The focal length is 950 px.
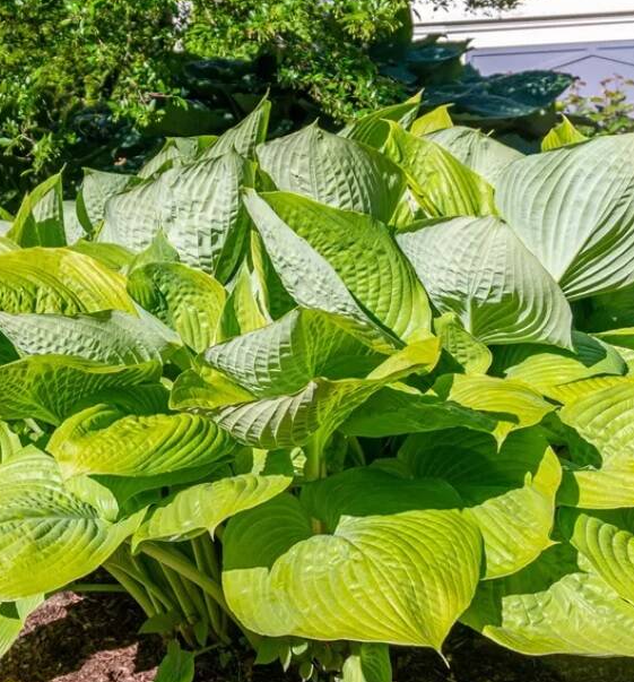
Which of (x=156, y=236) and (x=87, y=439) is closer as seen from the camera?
(x=87, y=439)

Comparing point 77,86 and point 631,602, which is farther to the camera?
point 77,86

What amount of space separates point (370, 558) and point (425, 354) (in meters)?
0.30

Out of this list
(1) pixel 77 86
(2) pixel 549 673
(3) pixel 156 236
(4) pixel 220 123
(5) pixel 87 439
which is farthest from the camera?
(4) pixel 220 123

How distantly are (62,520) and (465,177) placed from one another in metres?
0.95

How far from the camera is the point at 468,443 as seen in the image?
61.3 inches

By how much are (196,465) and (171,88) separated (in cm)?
307

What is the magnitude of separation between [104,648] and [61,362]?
3.02 feet

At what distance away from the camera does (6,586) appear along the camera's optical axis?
4.32ft

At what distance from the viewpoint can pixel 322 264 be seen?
138cm

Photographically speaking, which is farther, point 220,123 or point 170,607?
point 220,123

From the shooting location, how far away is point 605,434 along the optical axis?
1.53 meters

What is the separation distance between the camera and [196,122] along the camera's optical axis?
216 inches

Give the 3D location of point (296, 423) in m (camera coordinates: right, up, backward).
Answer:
(-0.03, -0.11, -1.32)

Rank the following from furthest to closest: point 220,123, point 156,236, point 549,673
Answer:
point 220,123, point 549,673, point 156,236

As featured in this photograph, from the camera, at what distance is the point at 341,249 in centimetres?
150

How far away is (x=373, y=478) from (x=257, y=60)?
4.60 metres

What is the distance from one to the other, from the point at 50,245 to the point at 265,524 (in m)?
0.85

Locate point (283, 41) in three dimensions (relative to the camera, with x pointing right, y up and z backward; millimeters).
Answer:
(-161, 1411, -4493)

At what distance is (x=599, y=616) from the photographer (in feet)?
4.65

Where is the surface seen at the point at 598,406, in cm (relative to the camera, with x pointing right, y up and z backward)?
(45, -10, -153)

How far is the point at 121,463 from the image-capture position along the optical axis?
1317 mm

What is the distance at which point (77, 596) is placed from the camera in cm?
225
